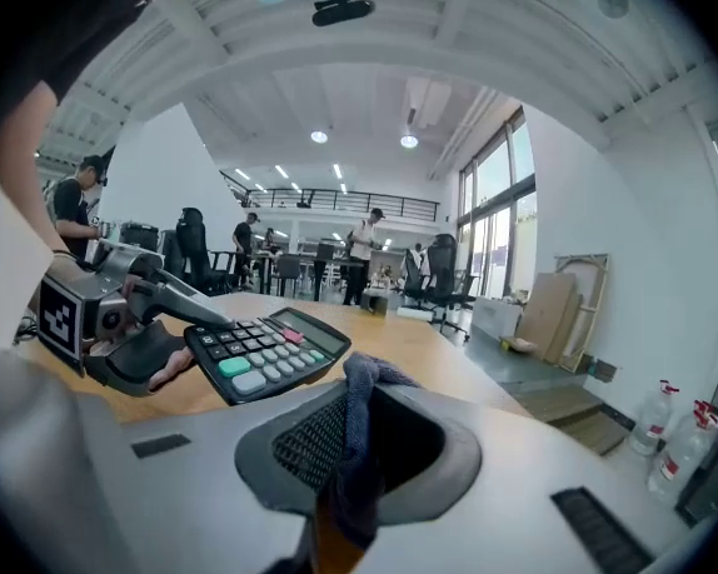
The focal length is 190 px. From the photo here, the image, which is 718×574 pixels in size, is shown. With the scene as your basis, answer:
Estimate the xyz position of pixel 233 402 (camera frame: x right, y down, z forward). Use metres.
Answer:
(-0.080, 0.072, 0.095)

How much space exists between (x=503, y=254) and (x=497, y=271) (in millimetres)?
376

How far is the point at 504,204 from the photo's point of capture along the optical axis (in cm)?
306.8

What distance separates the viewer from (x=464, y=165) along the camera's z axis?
480.9 cm

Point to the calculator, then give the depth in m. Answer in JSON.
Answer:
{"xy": [264, 348], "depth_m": 0.161}

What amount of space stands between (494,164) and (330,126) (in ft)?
15.58

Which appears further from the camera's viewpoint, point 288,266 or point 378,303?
point 288,266

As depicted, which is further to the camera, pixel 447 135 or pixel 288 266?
pixel 447 135

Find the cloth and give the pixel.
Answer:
(358, 434)

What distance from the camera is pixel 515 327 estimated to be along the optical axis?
190.4 cm

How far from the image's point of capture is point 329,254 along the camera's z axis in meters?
1.78

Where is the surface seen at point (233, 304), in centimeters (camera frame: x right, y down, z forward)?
(-51.6, 7.0, 69.4)

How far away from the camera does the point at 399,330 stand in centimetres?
62.1

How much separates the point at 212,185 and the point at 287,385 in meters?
5.08

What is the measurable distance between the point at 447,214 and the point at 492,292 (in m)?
3.17

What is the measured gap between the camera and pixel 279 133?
4929 millimetres

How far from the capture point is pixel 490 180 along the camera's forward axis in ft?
11.67

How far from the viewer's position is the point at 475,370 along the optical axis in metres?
0.36
